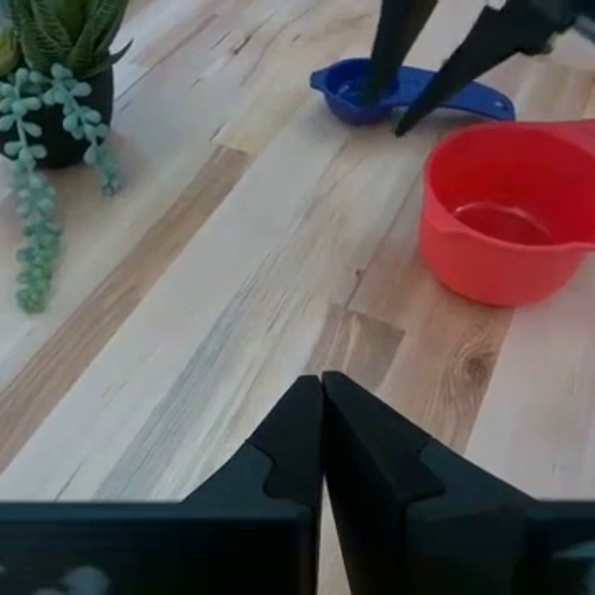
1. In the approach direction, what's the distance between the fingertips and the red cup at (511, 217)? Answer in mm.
199
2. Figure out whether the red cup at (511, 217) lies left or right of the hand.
right
